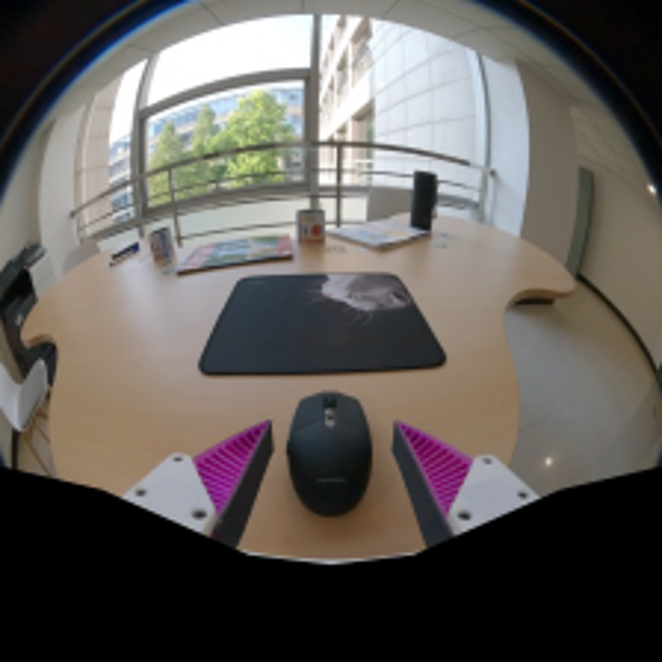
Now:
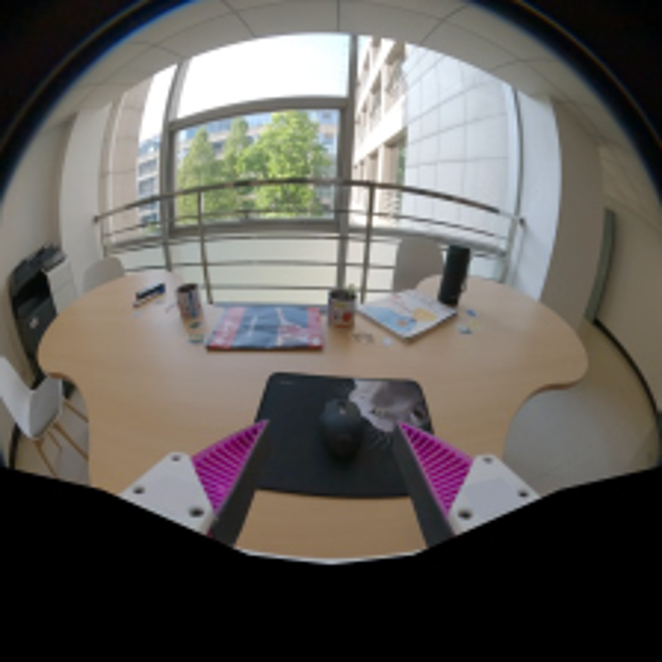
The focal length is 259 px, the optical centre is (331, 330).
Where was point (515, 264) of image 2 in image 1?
[490, 214]
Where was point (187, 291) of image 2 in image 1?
[159, 232]
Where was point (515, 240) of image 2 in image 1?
[488, 191]
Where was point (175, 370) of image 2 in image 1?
[145, 295]
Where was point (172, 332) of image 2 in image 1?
[145, 271]
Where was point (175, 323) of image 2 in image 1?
[148, 266]
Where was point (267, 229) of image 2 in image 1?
[238, 196]
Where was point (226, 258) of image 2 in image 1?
[199, 230]
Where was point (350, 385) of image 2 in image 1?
[323, 279]
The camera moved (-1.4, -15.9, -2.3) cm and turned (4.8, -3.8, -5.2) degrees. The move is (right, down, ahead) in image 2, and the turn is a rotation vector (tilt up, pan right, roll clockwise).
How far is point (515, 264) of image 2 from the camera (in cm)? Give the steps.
In image 1: (490, 214)
Lens distortion: too large to triangulate
Estimated depth ≈ 180.2 cm
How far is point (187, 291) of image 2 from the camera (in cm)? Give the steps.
In image 1: (159, 232)
Lens distortion: too large to triangulate
Estimated depth ≈ 66.3 cm
